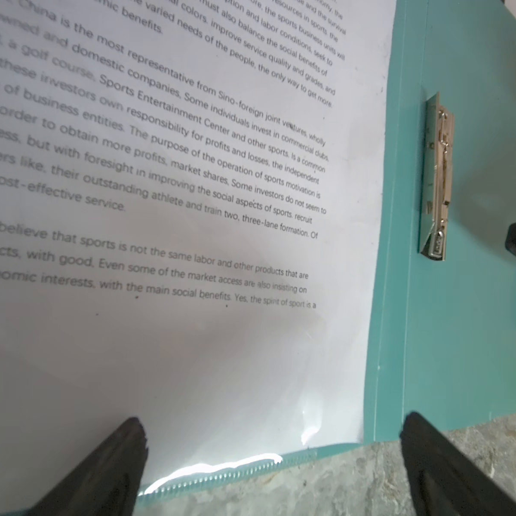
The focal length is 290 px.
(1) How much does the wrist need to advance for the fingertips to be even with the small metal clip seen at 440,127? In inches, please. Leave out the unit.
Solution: 6
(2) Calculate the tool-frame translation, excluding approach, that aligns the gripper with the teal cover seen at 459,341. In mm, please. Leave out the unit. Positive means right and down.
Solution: (135, 51)
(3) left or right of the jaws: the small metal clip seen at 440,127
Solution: right
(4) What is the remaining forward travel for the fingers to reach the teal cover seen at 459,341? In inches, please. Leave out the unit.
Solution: 4
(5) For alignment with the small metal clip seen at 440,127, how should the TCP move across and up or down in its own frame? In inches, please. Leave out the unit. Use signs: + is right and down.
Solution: (4, -3)
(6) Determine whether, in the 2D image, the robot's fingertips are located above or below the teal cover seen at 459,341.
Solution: below
